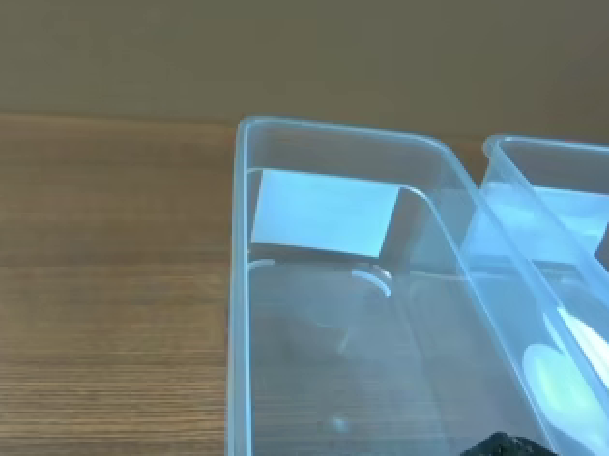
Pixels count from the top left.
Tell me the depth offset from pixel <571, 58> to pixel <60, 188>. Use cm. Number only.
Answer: -21.0
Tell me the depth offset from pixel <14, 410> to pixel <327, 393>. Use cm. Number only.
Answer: 5.7
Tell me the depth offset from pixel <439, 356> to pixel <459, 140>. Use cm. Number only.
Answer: 30.4
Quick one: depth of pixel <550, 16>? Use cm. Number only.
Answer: 64.0
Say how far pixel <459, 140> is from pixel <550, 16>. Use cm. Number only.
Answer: 13.8
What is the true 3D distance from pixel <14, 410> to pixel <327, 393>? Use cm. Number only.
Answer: 16.2
